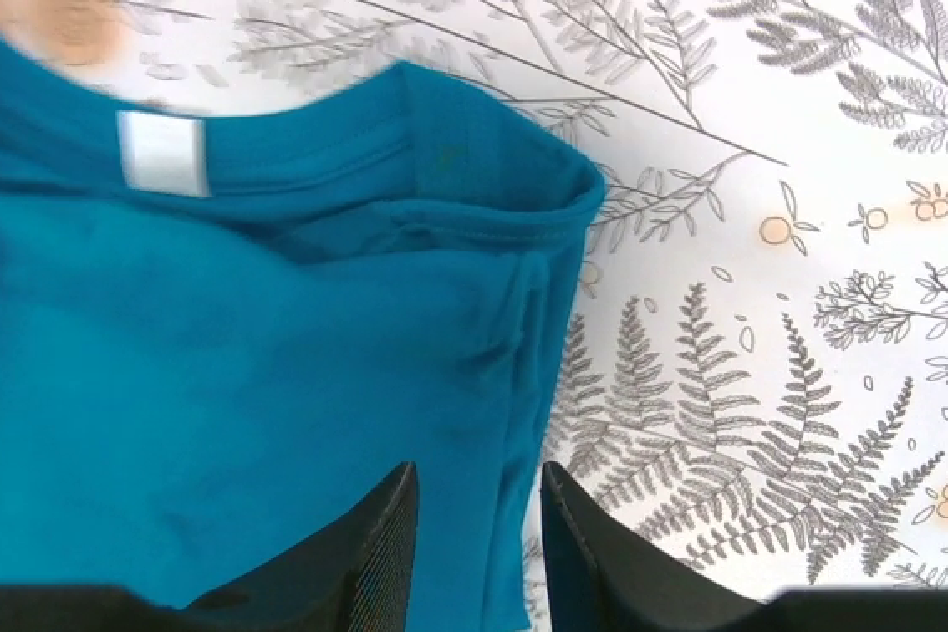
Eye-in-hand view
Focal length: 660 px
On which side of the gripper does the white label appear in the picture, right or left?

Left.

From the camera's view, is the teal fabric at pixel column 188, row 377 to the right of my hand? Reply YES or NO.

NO.

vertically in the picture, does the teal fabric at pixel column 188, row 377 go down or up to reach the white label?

Up.

